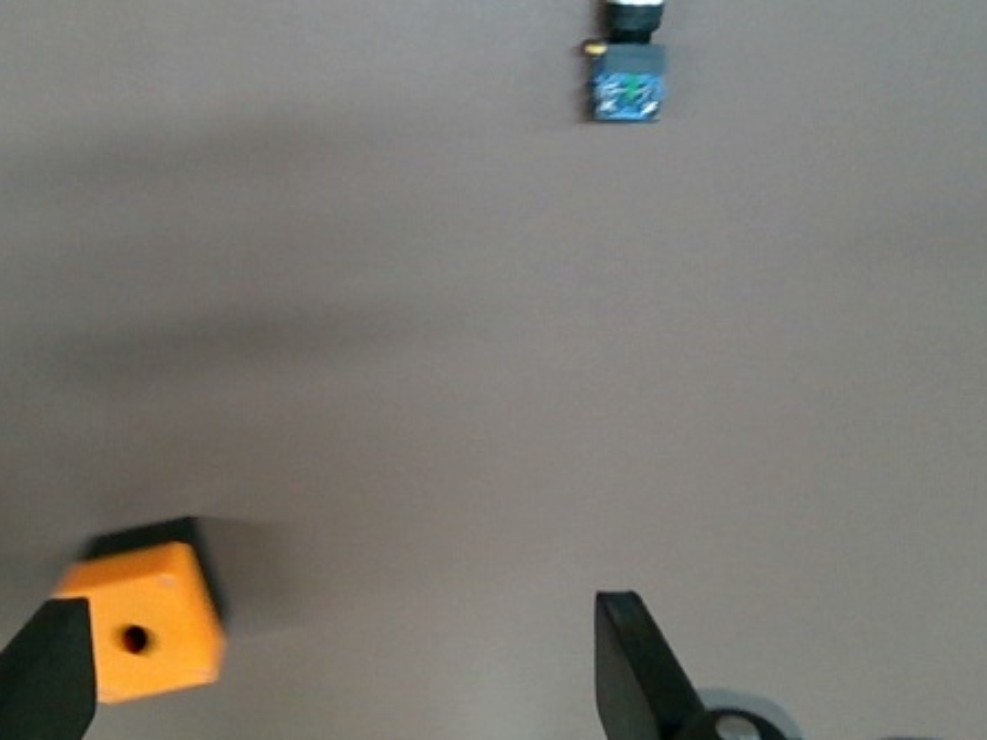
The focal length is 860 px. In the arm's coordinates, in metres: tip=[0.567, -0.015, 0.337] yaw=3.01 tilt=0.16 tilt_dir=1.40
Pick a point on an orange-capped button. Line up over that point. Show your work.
Orange-capped button: at (632, 45)
Spot straight below the gripper: (378, 241)
Gap right in the picture ≈ 0.133 m
Gap up in the picture ≈ 0.106 m
Picture right, in the arm's axes = (cos(yaw), sin(yaw)) = (cos(3.01), sin(3.01)) = (-0.991, 0.131)
Picture up, in the arm's axes = (-sin(yaw), cos(yaw)) = (-0.131, -0.991)
Move = gap right * picture right + gap up * picture up = 0.133 * (-0.991, 0.131) + 0.106 * (-0.131, -0.991) = (-0.146, -0.088) m
Target = tip + move = (0.567, -0.015) + (-0.146, -0.088) = (0.421, -0.103) m
Length of the move = sqrt((-0.146)^2 + (-0.088)^2) = 0.170 m
Lined up to begin with (within 0.02 m)? 0.170 >= 0.02, so no
